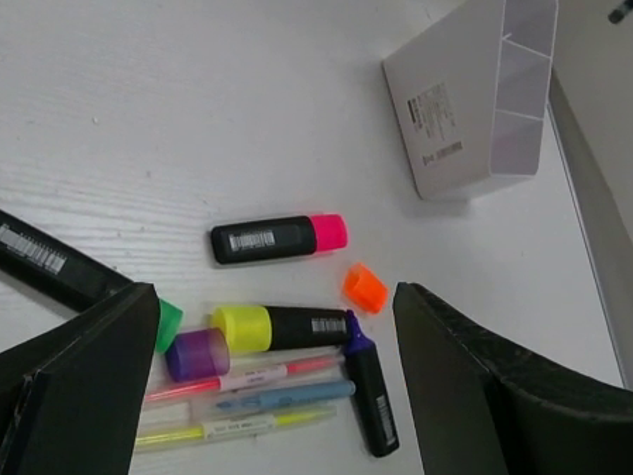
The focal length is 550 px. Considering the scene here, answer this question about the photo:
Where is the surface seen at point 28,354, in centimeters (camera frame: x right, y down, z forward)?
(-5.0, 2.0, 9.3)

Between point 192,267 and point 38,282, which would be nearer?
point 38,282

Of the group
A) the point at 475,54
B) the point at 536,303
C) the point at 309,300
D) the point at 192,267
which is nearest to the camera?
the point at 192,267

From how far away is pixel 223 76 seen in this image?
1.241ft

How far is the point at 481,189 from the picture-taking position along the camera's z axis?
1.638 ft

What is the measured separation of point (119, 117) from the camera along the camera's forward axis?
0.315 metres

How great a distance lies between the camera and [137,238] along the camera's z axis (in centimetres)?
30.2

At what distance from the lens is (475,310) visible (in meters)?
0.509

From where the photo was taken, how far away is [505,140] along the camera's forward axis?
19.90 inches

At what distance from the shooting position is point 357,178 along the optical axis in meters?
0.448

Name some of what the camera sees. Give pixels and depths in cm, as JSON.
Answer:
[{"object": "orange cap", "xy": [363, 289], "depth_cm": 39.8}, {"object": "purple cap", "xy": [196, 354], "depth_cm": 29.1}, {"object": "pink-capped highlighter", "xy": [275, 238], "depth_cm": 35.1}]

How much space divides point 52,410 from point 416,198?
0.437 meters

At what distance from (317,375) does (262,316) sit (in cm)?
6.6

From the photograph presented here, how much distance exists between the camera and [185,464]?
0.285 metres

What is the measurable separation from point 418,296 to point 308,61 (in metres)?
0.357

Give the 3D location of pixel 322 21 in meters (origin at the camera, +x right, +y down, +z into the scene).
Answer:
(0.005, -0.187, 0.476)

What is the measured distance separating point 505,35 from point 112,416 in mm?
490

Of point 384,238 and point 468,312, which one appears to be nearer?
point 384,238
